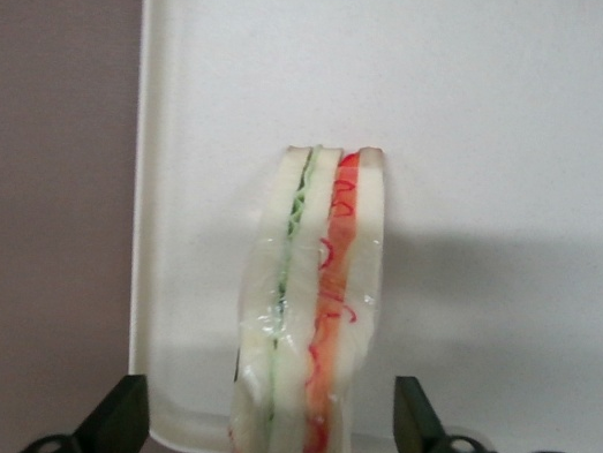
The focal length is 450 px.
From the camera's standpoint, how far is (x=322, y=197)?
0.19m

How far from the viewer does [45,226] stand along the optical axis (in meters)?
0.24

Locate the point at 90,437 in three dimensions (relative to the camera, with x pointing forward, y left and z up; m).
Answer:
(0.112, 0.054, -0.054)

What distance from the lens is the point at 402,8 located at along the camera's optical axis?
0.674 ft

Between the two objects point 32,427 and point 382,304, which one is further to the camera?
point 32,427

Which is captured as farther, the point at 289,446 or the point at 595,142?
the point at 595,142

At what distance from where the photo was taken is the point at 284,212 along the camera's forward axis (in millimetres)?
191

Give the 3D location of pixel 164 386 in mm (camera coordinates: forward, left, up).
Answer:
(244, 76, -88)

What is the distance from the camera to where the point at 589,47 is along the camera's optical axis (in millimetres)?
201

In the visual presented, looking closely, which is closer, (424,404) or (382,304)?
(424,404)

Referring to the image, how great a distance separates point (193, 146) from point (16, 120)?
3.72 inches

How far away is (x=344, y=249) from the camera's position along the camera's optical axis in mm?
177

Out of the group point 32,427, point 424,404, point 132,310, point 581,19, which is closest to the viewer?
point 424,404

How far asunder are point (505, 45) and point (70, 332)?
267 mm

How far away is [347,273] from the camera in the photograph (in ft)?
0.56

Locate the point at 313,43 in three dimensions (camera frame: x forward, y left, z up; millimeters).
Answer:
(211, -5, 85)

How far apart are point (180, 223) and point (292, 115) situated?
7.8 cm

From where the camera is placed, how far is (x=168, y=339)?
240 mm

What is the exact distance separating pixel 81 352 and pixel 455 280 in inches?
8.19

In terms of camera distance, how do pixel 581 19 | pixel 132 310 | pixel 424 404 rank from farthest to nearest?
pixel 132 310
pixel 581 19
pixel 424 404

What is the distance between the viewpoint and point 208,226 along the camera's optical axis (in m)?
0.23

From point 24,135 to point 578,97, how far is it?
272 mm

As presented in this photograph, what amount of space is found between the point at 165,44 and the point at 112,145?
0.06 meters
